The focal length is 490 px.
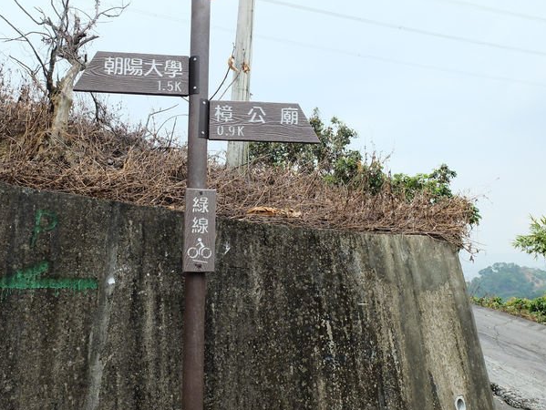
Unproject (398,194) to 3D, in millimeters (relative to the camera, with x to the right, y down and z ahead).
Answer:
(1385, -126, 5586)

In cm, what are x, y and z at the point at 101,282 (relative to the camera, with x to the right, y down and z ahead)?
(-124, 56, 350)

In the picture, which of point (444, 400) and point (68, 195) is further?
point (444, 400)

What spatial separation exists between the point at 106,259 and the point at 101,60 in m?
1.47

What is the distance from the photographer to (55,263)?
11.3 ft

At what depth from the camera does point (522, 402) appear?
288 inches

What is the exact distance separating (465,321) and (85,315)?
334cm

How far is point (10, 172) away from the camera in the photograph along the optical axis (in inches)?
142

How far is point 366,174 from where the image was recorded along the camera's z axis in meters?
5.93

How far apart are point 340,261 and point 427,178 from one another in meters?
2.95

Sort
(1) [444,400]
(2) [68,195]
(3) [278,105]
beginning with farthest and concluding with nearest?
(1) [444,400] > (2) [68,195] > (3) [278,105]

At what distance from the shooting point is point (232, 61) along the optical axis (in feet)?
16.9

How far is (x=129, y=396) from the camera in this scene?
3.42 metres

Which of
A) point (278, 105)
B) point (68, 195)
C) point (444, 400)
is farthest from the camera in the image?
point (444, 400)

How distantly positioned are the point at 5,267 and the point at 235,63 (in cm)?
349

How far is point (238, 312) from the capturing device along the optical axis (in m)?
3.75

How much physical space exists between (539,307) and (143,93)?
11.1 m

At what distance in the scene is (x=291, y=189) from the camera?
4.84m

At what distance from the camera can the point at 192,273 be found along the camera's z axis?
2.86 m

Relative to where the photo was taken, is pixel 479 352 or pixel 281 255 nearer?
pixel 281 255

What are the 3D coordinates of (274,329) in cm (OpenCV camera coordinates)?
(1, 93, 379)

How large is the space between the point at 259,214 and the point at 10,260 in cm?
194

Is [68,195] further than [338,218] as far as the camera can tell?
No
